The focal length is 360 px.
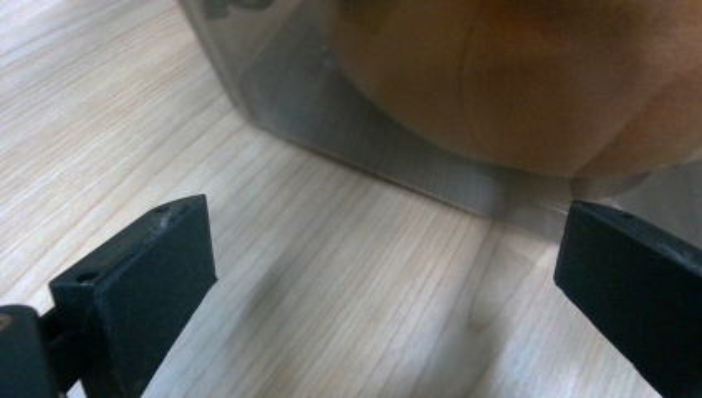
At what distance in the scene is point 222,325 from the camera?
109 millimetres

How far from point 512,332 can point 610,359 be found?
0.098ft

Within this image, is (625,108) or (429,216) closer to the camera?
(625,108)

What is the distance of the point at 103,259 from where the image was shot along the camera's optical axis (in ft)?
0.202

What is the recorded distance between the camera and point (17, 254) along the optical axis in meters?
0.116

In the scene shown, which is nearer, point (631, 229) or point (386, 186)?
point (631, 229)

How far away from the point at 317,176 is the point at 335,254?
0.101ft

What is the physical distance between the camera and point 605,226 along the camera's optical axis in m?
0.075

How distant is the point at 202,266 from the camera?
0.280 ft

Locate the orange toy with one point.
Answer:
(512,75)

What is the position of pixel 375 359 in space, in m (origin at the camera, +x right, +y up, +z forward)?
(0.007, -0.047, 0.106)

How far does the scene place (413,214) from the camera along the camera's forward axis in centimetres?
12.8

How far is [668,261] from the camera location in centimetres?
6.4

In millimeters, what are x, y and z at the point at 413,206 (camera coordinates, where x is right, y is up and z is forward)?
(22, -3, 129)

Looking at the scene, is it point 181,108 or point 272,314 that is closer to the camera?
point 272,314

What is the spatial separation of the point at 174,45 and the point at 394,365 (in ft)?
0.522

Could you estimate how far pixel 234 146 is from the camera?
0.137 m

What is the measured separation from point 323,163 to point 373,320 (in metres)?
0.059
